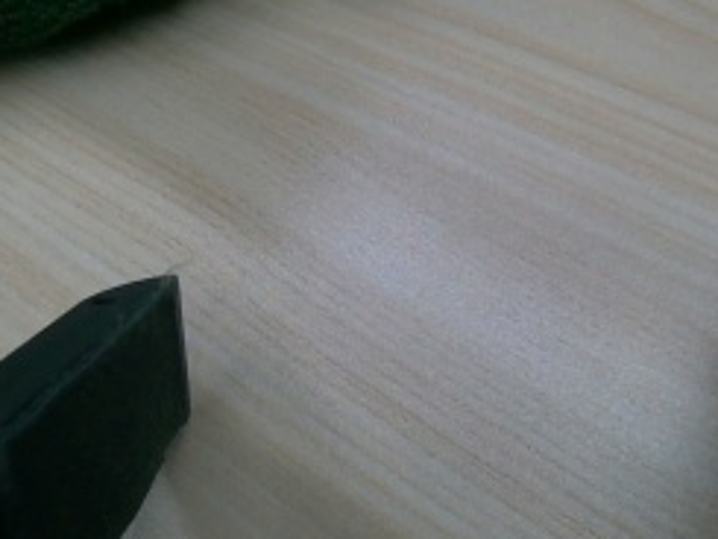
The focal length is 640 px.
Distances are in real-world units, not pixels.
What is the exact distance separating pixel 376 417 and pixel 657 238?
0.192 ft

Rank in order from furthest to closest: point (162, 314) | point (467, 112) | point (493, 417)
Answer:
point (467, 112), point (493, 417), point (162, 314)

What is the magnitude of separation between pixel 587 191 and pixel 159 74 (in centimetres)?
9.0

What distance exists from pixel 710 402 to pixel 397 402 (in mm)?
50

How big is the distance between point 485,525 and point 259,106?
0.289 ft

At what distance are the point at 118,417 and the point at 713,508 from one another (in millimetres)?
82

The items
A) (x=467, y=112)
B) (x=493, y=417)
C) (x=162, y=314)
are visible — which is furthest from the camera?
(x=467, y=112)

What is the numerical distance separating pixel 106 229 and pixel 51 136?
0.026 m

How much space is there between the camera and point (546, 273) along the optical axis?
10.8cm

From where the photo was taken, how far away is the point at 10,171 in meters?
0.127

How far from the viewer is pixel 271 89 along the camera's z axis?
0.131 meters

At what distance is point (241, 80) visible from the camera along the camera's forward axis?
13.3cm

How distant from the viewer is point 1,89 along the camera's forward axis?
13.7 cm

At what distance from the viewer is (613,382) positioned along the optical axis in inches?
3.89

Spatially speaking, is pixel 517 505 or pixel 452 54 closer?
pixel 517 505

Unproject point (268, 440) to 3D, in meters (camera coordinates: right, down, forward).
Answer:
(-0.014, 0.026, 0.100)

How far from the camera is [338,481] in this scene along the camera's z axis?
9.7 centimetres

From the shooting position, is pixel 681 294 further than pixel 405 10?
No

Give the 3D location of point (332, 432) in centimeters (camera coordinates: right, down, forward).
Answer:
(-0.4, 2.5, 10.0)

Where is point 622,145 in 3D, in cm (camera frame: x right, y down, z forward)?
(5.1, -2.4, 11.8)

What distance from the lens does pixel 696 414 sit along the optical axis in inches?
3.76

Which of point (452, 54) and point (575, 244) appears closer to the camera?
point (575, 244)

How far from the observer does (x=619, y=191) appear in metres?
0.114
